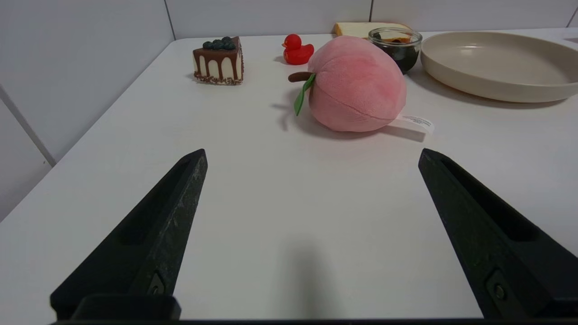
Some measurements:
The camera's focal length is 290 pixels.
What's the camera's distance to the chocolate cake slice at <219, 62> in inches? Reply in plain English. About 16.1 inches.
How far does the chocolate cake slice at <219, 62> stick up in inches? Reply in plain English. It's 2.0 inches tall.
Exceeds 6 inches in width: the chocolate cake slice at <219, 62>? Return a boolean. False
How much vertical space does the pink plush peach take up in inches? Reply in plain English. Its top is 3.4 inches up.
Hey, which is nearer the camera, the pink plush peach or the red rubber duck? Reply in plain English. Pretty sure it's the pink plush peach.
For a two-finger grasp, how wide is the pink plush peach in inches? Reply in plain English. Close to 3.8 inches.
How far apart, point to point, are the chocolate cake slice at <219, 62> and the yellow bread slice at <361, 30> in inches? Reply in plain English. It comes to 11.7 inches.
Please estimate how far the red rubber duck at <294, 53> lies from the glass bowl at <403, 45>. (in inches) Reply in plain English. Close to 6.4 inches.
